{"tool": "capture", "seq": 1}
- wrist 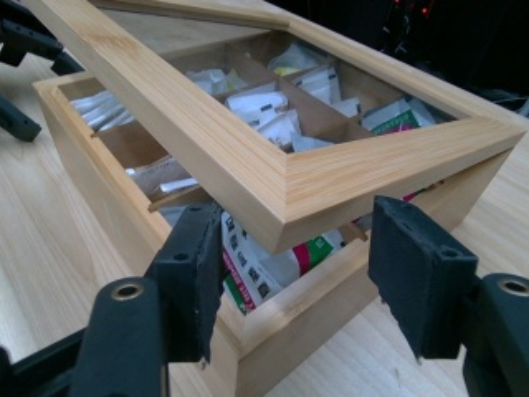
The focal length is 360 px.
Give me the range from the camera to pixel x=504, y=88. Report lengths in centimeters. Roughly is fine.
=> Roughly 187 cm.
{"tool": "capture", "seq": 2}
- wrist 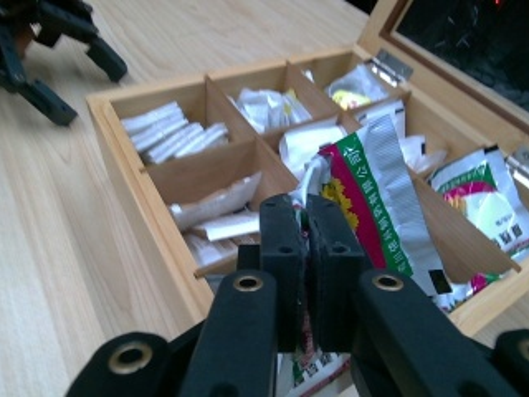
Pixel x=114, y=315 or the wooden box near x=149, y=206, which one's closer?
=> The wooden box near x=149, y=206.
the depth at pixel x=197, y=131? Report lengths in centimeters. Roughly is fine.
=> It's 24 cm away.
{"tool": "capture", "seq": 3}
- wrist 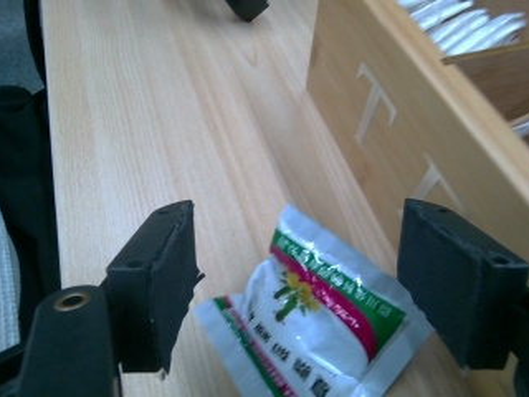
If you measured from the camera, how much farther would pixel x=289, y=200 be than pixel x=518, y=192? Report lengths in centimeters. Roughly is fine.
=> Close to 8 cm.
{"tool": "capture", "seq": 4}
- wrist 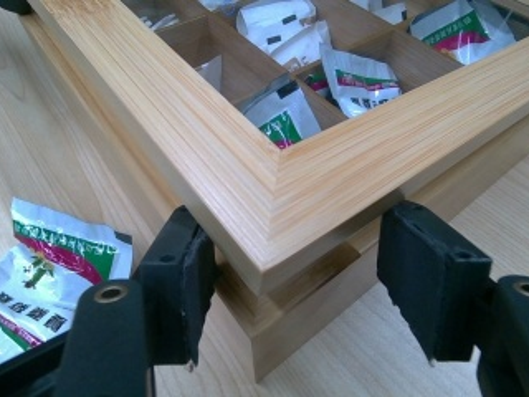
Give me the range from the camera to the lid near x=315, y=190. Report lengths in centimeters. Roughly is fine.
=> Depth: 8 cm.
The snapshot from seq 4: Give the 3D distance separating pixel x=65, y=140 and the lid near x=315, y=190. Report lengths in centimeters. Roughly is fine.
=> Best guess: 22 cm.
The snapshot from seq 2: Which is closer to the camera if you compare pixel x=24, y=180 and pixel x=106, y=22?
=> Pixel x=24, y=180, by the look of it.
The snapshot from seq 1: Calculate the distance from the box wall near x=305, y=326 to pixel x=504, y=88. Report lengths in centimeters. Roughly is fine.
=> 221 cm
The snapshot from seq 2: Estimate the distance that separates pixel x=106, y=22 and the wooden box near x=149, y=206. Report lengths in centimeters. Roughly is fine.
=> About 38 cm.
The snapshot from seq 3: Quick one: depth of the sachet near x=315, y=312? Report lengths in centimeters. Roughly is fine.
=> I'd estimate 14 cm.
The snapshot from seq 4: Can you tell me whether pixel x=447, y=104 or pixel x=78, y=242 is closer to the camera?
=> That's pixel x=447, y=104.
